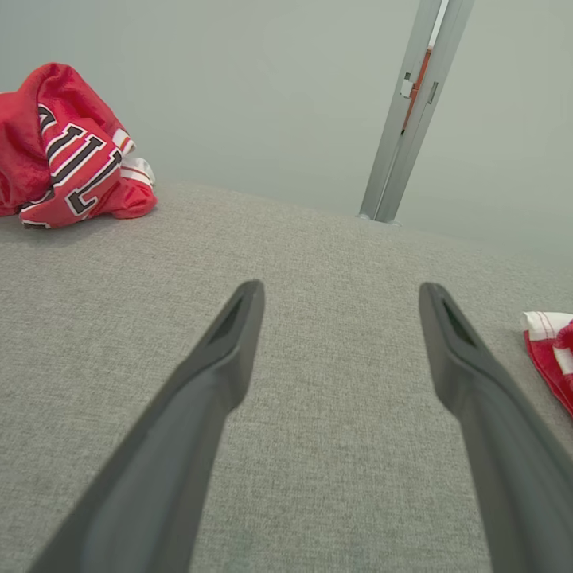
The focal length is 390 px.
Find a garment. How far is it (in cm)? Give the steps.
Pixel: (27, 148)
Edge pixels: (13, 91), (30, 225)
Span in the image = √((30 - 13)² + (225 - 91)²) = 135 px
Physical span ≈ 8.9 cm
Depth = focal length × physical span / span in the image = 390 × 8.9 / 135 = 25.7 cm
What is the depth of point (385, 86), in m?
0.645
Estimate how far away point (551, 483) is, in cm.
5.6
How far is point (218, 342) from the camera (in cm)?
8.3
